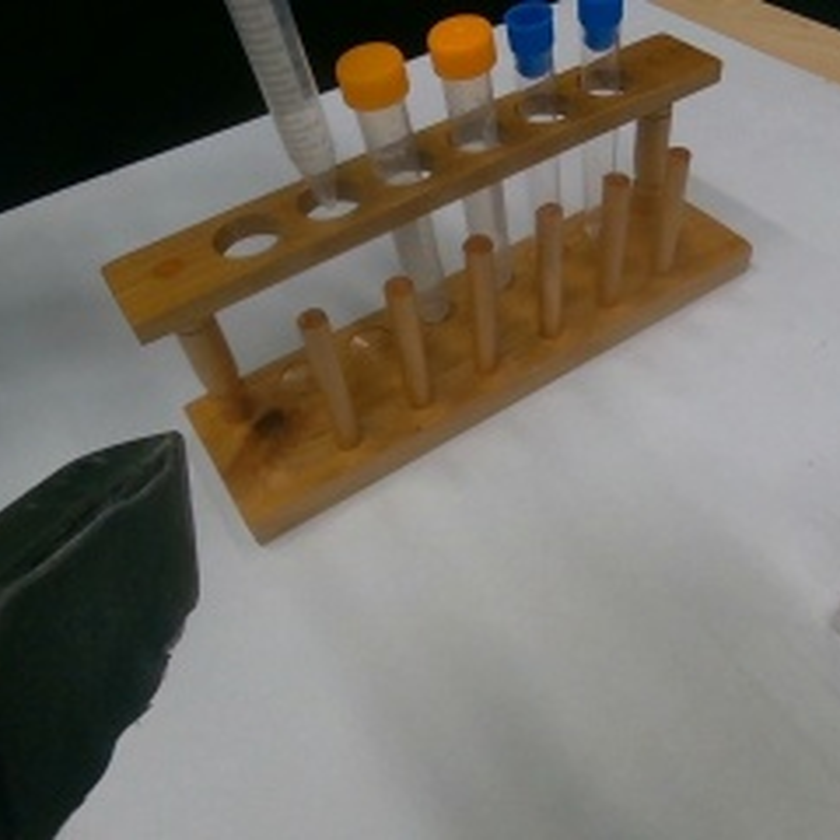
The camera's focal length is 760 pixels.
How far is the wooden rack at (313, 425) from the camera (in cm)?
30.8
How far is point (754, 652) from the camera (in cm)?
23.1
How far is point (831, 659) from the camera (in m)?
0.228
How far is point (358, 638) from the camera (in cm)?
24.4
